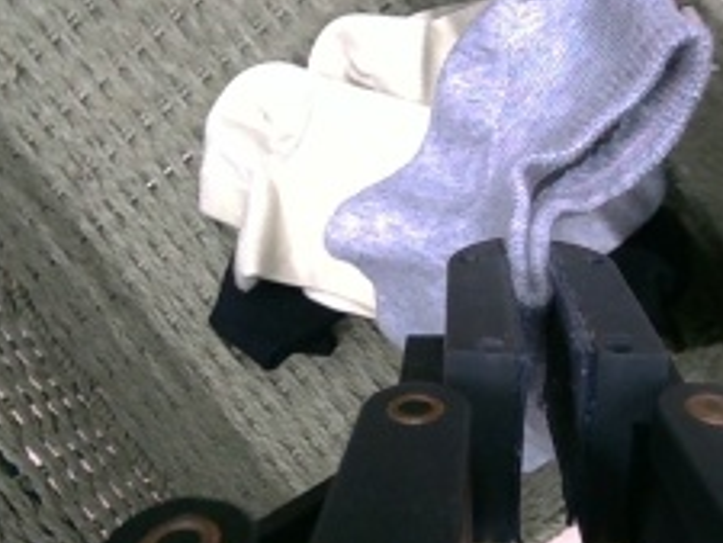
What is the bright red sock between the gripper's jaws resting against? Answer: The sock isn't red; it's greyish-lavender.
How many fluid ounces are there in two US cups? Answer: Two US cups hold 16 US fluid ounces.
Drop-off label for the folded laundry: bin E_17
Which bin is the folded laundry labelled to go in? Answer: Bin E_17
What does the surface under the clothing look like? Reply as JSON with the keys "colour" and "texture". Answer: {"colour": "grey-green", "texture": "woven"}
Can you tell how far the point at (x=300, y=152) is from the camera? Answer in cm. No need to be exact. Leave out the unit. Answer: 27
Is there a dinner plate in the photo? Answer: No, there is no dinner plate in view.
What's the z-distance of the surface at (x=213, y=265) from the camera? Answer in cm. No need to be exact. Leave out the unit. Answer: 31
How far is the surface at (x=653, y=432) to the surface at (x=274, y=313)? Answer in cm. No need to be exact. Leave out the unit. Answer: 21
